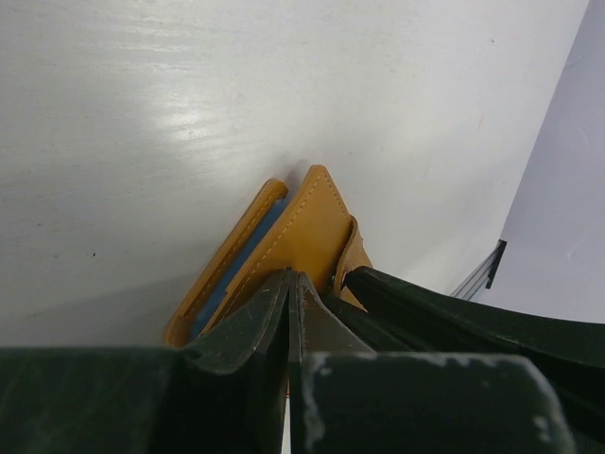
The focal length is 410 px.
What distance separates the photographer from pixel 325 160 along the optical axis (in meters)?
0.171

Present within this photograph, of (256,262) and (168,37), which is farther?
(256,262)

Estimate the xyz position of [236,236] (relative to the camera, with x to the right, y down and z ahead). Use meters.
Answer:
(-0.023, 0.003, 0.141)

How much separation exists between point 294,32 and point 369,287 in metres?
0.102

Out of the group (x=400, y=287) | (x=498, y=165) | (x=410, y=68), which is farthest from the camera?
(x=498, y=165)

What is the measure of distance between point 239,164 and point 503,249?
654 millimetres

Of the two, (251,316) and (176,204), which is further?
(176,204)

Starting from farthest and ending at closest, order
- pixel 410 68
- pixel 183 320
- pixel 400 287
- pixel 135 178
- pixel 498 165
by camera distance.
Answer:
1. pixel 498 165
2. pixel 410 68
3. pixel 400 287
4. pixel 183 320
5. pixel 135 178

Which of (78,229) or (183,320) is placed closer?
(78,229)

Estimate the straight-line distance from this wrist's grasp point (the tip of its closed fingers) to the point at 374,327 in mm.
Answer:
36

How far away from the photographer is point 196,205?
124 mm

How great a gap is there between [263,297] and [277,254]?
1.28 inches

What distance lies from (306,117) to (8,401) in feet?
0.438

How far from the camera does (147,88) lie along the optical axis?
0.098 metres

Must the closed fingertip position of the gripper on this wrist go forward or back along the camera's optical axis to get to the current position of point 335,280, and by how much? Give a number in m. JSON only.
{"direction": "forward", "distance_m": 0.027}

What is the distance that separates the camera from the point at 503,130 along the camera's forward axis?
40.0 centimetres

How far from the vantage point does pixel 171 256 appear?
0.406 feet

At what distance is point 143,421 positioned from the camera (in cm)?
3.1

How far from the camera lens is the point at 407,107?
214 mm

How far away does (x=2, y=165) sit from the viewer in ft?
0.264

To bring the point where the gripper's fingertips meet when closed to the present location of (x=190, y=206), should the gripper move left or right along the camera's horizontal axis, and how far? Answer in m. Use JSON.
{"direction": "left", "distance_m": 0.030}

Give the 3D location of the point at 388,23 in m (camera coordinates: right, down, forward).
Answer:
(0.036, -0.084, 0.170)

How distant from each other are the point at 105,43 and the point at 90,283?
0.190 feet

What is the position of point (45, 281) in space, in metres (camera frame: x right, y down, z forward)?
(-0.060, 0.013, 0.096)

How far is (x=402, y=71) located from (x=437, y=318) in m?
0.116

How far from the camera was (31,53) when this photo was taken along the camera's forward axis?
7.8 centimetres

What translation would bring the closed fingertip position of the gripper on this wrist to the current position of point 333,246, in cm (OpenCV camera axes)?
(1.7, -1.0, 2.2)
